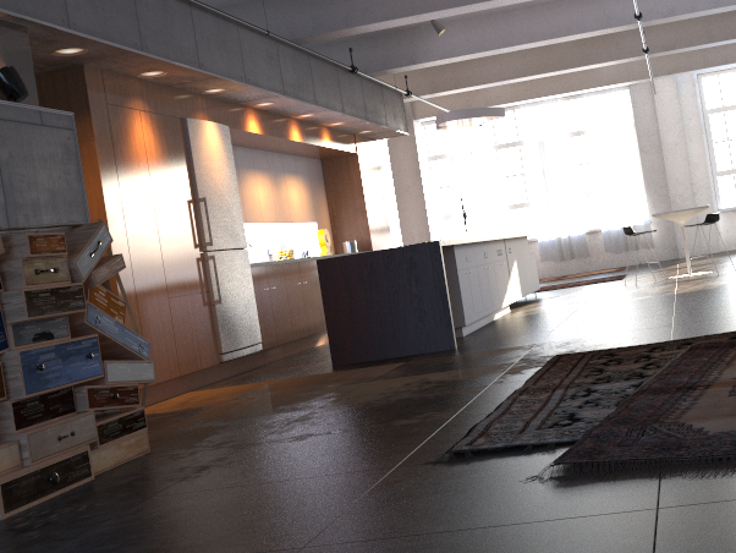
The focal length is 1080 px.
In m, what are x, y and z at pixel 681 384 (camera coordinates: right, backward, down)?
(1.52, -5.13, 0.53)

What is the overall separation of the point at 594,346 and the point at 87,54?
4346 millimetres

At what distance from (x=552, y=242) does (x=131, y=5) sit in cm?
1527

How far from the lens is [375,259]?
9.65 metres

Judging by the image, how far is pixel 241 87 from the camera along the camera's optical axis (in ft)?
34.6

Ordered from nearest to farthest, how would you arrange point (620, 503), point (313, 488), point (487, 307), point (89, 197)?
point (620, 503) < point (313, 488) < point (89, 197) < point (487, 307)

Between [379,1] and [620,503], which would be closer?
[620,503]

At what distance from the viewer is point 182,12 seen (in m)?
9.32

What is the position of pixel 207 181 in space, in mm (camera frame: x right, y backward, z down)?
(-1488, -10356, -890)

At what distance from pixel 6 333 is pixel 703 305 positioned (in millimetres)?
6509

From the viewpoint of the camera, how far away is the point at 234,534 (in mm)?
3807

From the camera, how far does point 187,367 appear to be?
31.4ft

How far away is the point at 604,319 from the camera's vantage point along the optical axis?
9.94 meters

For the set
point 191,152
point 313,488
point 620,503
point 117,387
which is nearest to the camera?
point 620,503

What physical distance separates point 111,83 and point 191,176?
1.40 m

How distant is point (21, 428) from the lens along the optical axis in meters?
5.30

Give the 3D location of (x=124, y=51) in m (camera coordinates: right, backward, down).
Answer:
(-1.83, -8.40, -1.70)

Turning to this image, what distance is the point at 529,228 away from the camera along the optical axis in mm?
23044

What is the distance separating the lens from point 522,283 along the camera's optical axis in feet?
47.4

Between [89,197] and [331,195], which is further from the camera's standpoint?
[331,195]

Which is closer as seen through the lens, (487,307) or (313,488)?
(313,488)

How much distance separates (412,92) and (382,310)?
8793mm

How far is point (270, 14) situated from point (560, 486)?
9536 mm
